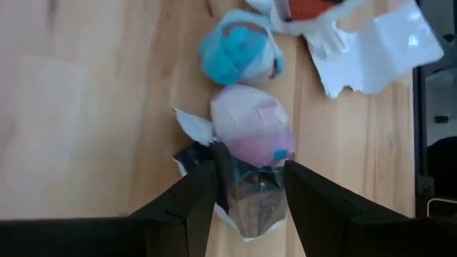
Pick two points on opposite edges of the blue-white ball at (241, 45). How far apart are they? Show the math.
Actual size ≈ 4.5 cm
Edge pixels: (198, 53), (274, 40)
Size in pixels = √((274 − 198)² + (53 − 40)²) = 77 px
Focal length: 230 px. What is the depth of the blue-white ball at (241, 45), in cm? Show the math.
Depth = focal length × actual size ÷ size in pixels = 230 × 4.5 ÷ 77 = 13.4 cm
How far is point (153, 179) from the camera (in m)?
0.12
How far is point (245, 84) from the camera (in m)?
0.14
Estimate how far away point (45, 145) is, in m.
0.11
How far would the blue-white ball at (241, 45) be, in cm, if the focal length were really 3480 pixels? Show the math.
Depth = focal length × actual size ÷ size in pixels = 3480 × 4.5 ÷ 77 = 203.4 cm
